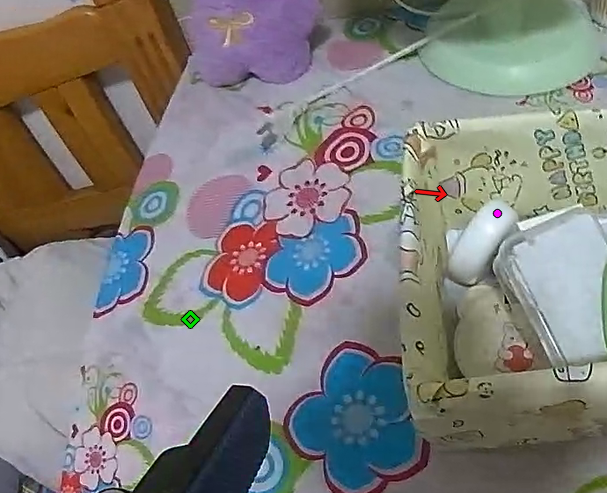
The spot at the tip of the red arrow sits 31.8 centimetres from the camera.
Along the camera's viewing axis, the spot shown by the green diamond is 38.2 centimetres out.
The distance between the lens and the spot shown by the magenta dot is 28.8 centimetres.
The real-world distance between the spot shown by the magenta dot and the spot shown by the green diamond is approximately 22.4 centimetres.
